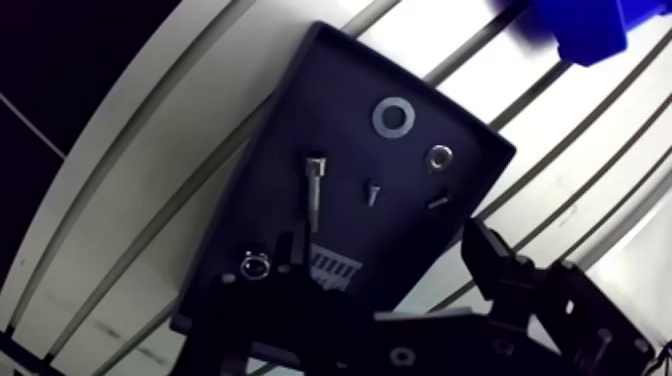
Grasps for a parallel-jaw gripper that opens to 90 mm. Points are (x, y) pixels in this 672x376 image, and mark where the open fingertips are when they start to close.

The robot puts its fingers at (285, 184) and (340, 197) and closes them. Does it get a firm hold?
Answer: Yes

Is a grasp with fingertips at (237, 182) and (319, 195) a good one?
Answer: No

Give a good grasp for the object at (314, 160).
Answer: [[282, 177], [339, 182]]

